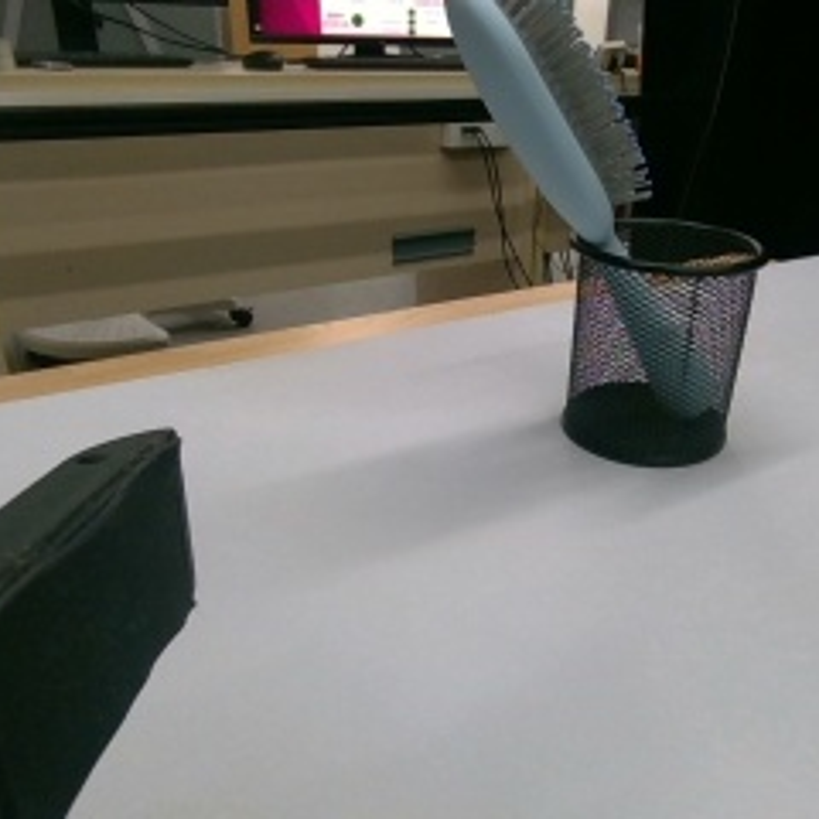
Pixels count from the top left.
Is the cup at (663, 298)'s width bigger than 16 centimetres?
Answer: No.
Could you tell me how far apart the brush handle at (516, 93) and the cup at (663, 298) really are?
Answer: 10.2 centimetres.
